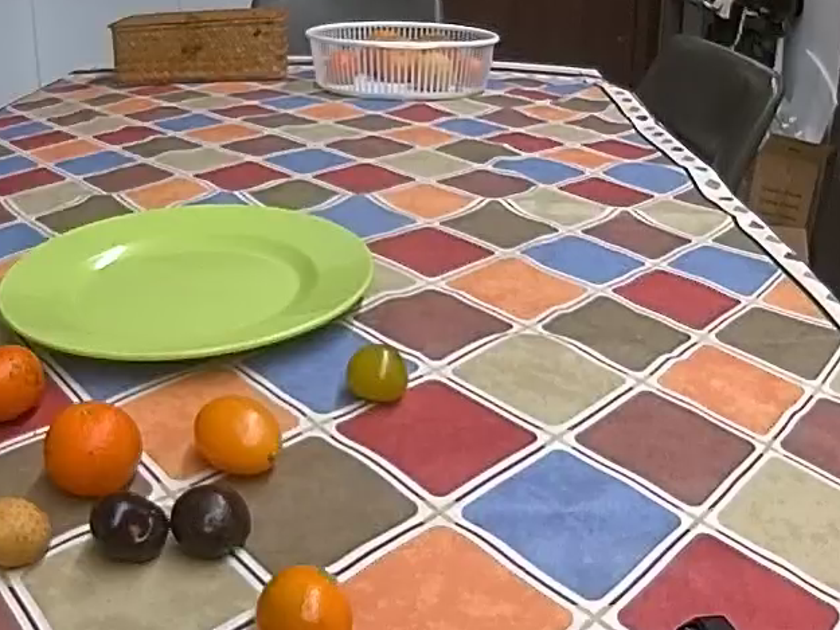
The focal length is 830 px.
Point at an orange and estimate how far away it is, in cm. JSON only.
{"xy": [307, 614], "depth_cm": 24.0}
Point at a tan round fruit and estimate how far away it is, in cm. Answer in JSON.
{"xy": [15, 529], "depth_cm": 27.7}
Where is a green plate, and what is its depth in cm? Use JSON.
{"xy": [179, 281], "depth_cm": 49.4}
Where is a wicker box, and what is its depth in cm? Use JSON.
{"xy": [157, 45], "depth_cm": 111.0}
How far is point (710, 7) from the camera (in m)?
1.90
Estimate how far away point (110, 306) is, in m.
0.47
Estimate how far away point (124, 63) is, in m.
1.12
